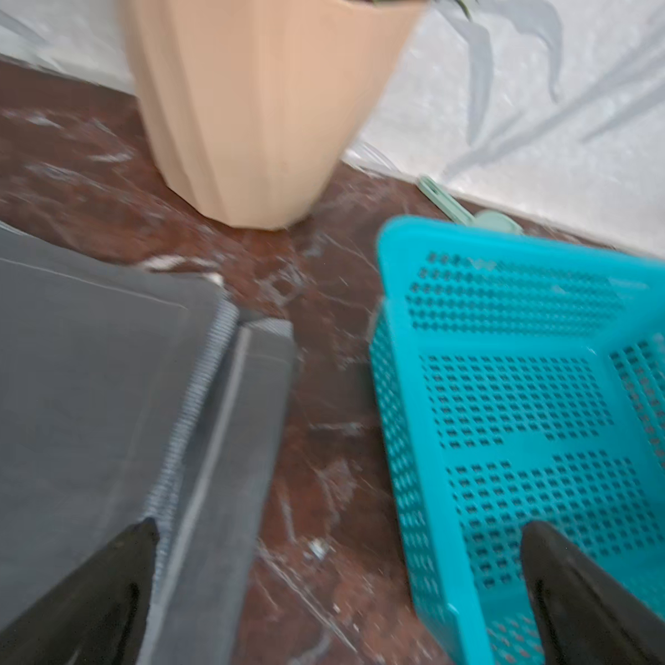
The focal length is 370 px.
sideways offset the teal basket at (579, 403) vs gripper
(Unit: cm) 24.7 cm to the right
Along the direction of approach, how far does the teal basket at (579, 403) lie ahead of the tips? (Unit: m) 0.241 m
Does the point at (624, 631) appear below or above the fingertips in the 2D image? below
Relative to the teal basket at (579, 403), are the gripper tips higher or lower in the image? lower
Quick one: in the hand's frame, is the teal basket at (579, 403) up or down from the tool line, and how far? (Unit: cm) 14.4 cm down
